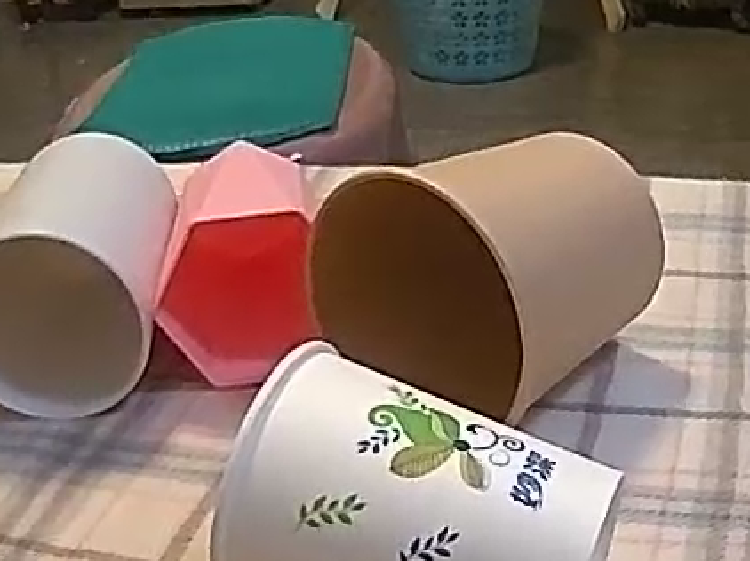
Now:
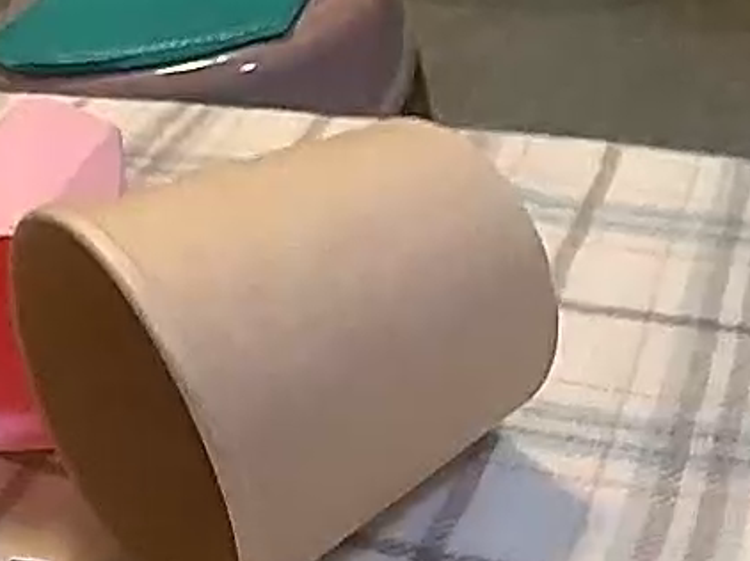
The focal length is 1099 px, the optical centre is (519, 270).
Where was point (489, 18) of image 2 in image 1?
[428, 138]
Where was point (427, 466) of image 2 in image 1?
[599, 338]
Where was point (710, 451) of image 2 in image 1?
out of view
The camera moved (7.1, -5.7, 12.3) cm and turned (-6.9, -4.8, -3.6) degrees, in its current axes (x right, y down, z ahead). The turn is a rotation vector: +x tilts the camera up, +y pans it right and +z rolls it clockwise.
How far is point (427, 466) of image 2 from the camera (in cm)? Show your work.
Same point in image 1: (599, 338)
Lens distortion: small
Corrected for the turn = (599, 338) rotated by (6.9, 4.8, 3.6) degrees = (692, 213)
Parallax in x = 692 - 427 = 265 px
Pixels from centre = 692 - 519 = 173 px
Depth = (focal length × move right - pixels from centre × move ahead) / parallax = (1099 × 7.1 - 173 × 12.3) / 265 = (7802.9 - 2127.9) / 265 = 5675 / 265 = 21.4 cm
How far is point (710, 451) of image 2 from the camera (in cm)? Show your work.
Same point in image 1: out of view, so can't triangulate
Depth by eye ≈ 25.3 cm
